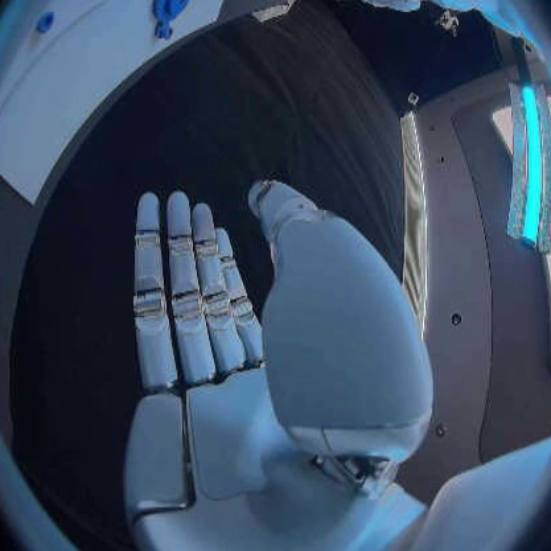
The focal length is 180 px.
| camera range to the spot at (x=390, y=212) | 54.3 inches |
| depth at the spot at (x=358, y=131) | 41.9 inches |
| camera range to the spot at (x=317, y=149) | 31.6 inches |
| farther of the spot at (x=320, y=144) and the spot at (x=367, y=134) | The spot at (x=367, y=134) |
